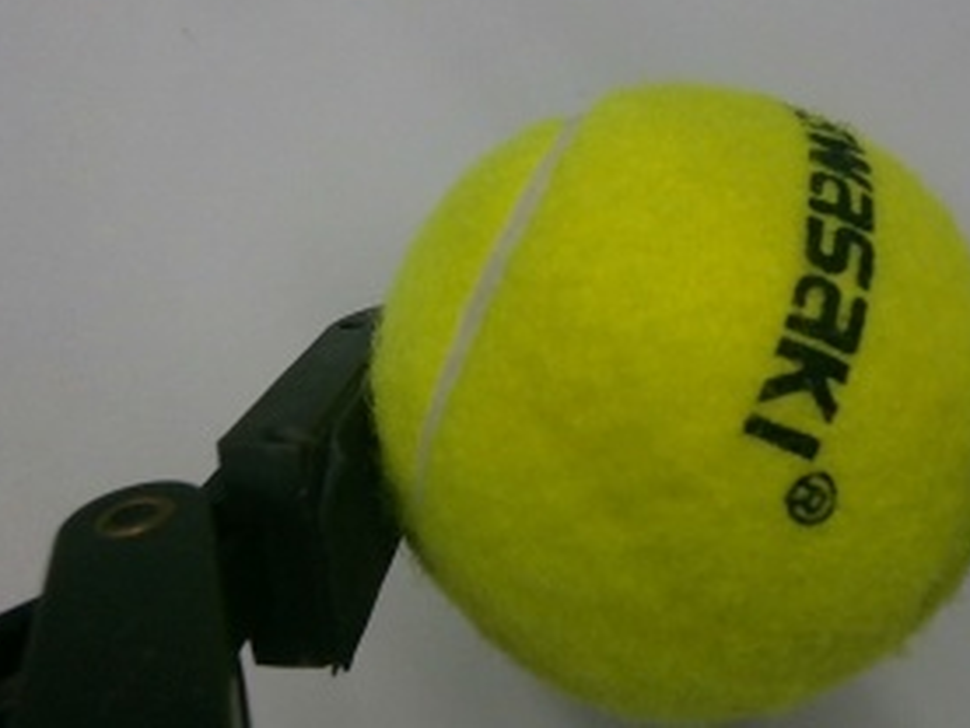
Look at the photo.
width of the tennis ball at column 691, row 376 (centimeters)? ~5.9 cm.
